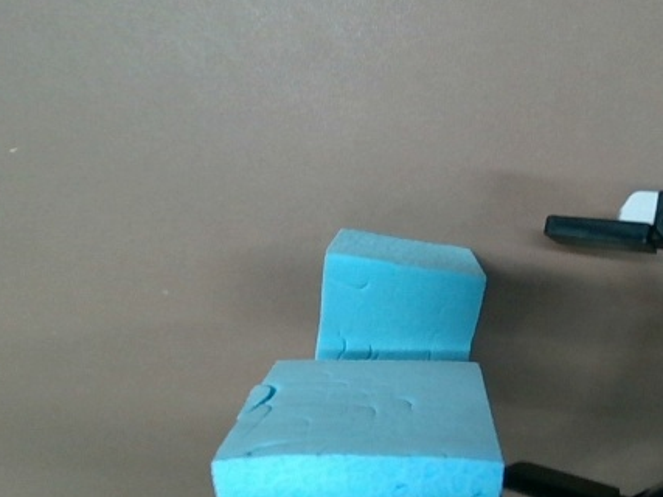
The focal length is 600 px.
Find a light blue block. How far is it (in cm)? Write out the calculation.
Location: (399, 298)
Opposite edges: (321, 292), (481, 307)
Apparent size = sqrt((481 - 321)**2 + (307 - 292)**2) = 161 px
Real size ~ 5.8 cm
Depth = focal length * real size / apparent size = 600 * 5.8 / 161 = 21.6 cm
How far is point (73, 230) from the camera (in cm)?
26.6
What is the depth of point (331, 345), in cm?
21.7
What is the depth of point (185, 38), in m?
0.251
